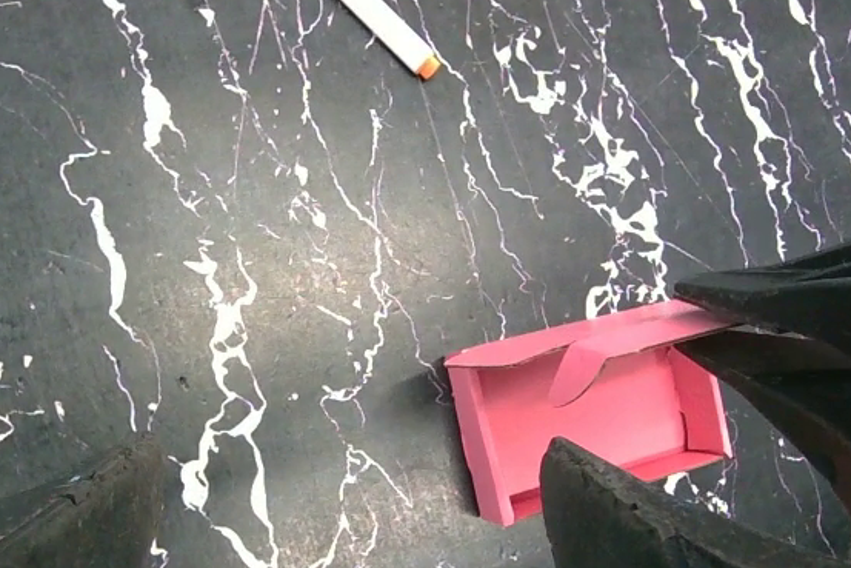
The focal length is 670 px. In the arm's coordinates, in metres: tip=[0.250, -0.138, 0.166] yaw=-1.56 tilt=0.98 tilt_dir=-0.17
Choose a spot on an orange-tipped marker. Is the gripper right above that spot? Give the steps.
Orange-tipped marker: pixel (393, 39)
Going straight down, the gripper lands at: (265, 431)
Error right in the image ≈ 0.056 m
Error up in the image ≈ 0.183 m
Image right, in the arm's axes = (cos(yaw), sin(yaw)) = (cos(-1.56), sin(-1.56)) = (0.011, -1.000)
Image up, in the arm's axes = (-sin(yaw), cos(yaw)) = (1.000, 0.011)
Move = error right × image right + error up × image up = 0.056 × (0.011, -1.000) + 0.183 × (1.000, 0.011) = (0.184, -0.054) m
New position = tip + move = (0.250, -0.138) + (0.184, -0.054) = (0.434, -0.192) m
Distance to move = √(0.184² + (-0.054)²) = 0.192 m
Lined up (within 0.02 m)? 0.192 ≥ 0.02, so no
